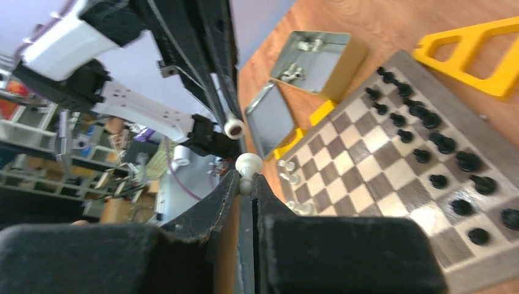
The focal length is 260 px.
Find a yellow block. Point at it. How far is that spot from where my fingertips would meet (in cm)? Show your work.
Where the fingertips would meet: pixel (246, 177), depth ≈ 14.9 cm
Yellow block: pixel (280, 151), depth ≈ 52.7 cm
Forward = object depth - fingertip depth = 52.7 - 14.9 = 37.8 cm
Right of the fingertips ≈ 5.2 cm
Down from the fingertips ≈ -0.6 cm
Straight-line distance = √(forward² + right² + down²) = √(37.8² + 5.2² + (-0.6)²) = 38.2 cm
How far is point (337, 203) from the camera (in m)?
0.38
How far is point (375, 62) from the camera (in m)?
0.43
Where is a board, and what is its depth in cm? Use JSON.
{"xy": [363, 176], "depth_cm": 36.0}
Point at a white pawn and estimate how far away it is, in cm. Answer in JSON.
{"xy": [292, 177], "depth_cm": 45.1}
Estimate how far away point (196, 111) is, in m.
1.00
